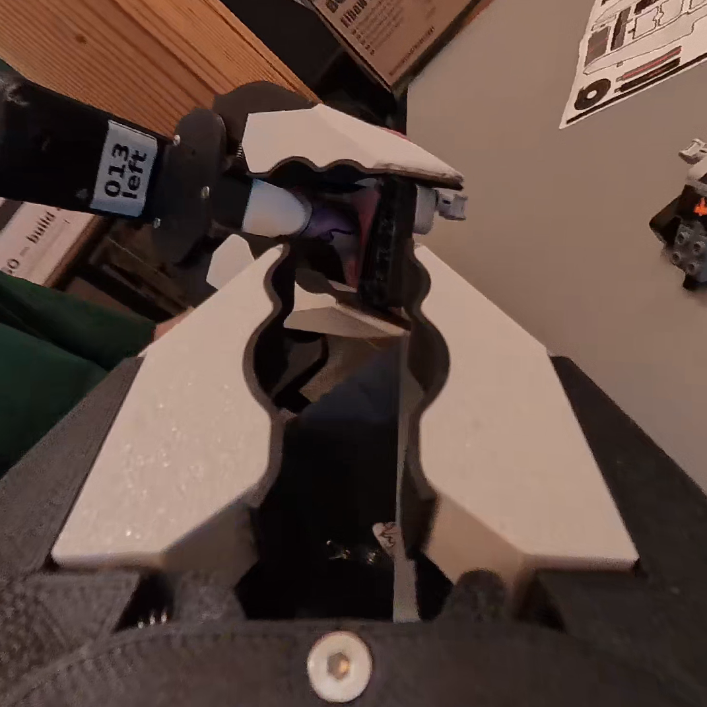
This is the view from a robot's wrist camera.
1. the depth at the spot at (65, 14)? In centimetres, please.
Approximately 53.2cm
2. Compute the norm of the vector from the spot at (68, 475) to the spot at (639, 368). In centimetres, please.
Approximately 19.5cm
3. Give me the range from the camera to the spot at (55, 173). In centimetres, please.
Approximately 20.4cm
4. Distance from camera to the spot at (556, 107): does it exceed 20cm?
Yes
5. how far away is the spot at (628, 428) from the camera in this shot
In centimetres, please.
Approximately 8.2cm
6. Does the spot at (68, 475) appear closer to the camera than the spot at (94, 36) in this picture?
Yes
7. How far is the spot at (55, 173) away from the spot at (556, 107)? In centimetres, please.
Approximately 30.5cm
